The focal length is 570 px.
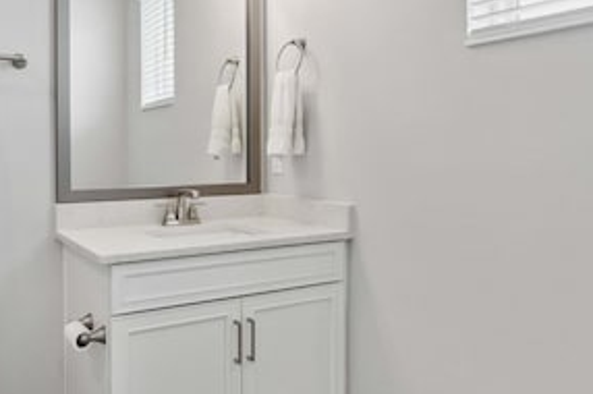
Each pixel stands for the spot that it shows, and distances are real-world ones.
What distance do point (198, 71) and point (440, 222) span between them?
3.75 feet

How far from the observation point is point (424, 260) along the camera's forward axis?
6.32ft

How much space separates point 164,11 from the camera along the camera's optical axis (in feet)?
7.24

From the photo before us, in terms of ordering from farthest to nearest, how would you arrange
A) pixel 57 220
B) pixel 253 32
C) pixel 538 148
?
pixel 253 32
pixel 57 220
pixel 538 148

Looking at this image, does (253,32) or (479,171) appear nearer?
(479,171)

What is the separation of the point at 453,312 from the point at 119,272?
3.34 ft

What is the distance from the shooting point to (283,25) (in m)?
2.42

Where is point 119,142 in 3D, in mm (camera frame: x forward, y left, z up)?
(2136, 705, 218)

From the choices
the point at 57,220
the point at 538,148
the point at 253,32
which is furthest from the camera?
the point at 253,32

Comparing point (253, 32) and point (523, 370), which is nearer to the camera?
point (523, 370)

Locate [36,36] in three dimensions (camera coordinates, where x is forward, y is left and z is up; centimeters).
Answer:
(191, 96, 59)

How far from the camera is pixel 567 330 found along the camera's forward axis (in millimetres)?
1599

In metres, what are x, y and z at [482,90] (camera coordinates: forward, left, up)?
(1.72, -0.52, 0.32)

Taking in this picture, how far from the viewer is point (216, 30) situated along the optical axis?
93.4 inches

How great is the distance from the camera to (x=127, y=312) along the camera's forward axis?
1.64m

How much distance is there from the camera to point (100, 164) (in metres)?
2.10

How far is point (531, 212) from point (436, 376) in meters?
0.63

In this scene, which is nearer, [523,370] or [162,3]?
[523,370]

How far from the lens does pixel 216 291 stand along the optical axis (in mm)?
1816

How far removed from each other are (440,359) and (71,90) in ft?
5.12

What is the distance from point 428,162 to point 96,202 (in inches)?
47.6

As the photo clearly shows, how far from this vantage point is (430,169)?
1.88 meters

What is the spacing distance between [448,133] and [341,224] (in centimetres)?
56
